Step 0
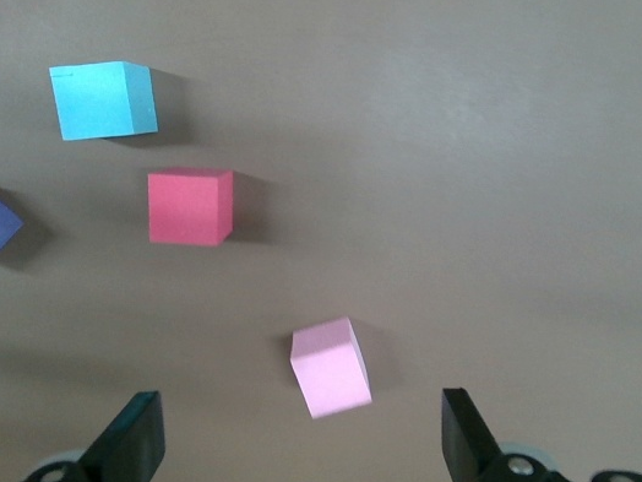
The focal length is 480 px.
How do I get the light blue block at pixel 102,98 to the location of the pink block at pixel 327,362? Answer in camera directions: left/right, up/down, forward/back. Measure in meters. right 0.184; down 0.229; forward 0.046
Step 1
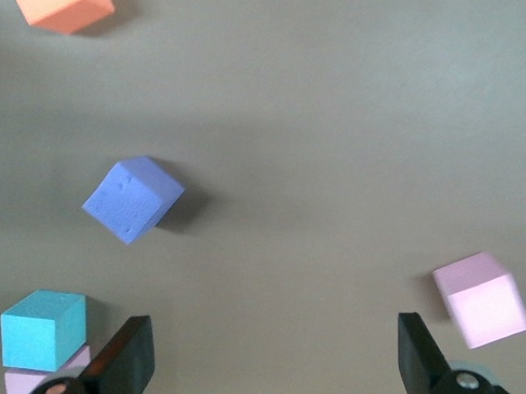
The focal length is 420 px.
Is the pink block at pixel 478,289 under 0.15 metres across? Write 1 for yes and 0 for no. 1
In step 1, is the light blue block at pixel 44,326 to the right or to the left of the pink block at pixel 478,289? left
